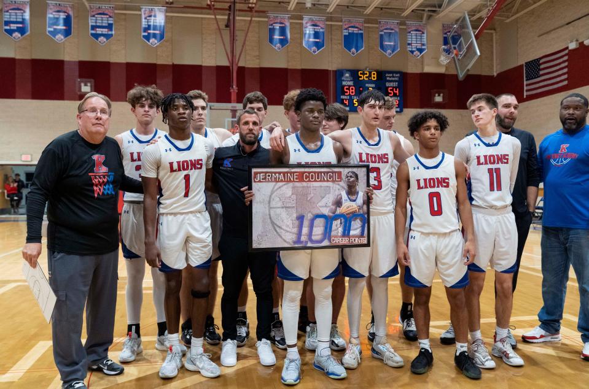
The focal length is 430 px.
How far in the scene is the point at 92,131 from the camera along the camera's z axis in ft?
10.2

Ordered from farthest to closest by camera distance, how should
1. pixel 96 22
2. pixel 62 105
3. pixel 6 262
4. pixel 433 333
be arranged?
pixel 62 105 > pixel 96 22 > pixel 6 262 > pixel 433 333

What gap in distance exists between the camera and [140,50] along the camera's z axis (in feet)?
49.6

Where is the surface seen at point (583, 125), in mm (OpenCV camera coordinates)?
(2702, -645, 4012)

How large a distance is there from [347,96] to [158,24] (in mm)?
6967

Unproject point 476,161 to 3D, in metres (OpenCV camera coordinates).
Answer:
(1.58, -0.28, 3.72)

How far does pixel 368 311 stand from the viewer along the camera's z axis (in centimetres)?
513

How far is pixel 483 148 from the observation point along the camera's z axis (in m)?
3.72

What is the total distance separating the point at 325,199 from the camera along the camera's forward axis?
3.20 m

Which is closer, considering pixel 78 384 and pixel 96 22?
pixel 78 384

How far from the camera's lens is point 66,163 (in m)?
3.03

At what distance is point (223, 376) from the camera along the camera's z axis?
11.1 ft

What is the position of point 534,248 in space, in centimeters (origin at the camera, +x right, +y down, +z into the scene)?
(522, 119, 937)

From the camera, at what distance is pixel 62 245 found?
3018 mm

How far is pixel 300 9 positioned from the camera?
16.1m

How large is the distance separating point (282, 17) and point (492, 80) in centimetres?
924

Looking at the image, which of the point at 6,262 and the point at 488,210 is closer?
the point at 488,210

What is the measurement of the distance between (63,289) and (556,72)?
1592cm

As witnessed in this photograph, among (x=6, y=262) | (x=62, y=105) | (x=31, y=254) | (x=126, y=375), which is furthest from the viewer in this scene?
(x=62, y=105)

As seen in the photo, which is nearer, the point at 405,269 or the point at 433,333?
the point at 405,269

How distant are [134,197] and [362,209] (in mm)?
2093

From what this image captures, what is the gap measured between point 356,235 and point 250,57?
13.8 meters

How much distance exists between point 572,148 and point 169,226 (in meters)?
3.65
